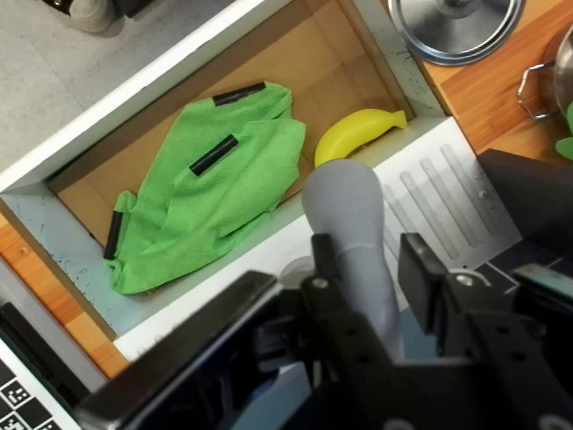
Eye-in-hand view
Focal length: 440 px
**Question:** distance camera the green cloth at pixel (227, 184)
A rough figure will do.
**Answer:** 42 centimeters

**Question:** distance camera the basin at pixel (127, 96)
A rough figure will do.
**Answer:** 34 centimeters

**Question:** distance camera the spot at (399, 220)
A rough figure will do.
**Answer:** 35 centimeters

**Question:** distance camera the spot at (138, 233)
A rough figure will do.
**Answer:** 45 centimeters

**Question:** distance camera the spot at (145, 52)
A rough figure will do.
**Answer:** 87 centimeters

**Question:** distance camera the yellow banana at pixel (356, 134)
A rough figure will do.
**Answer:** 41 centimeters

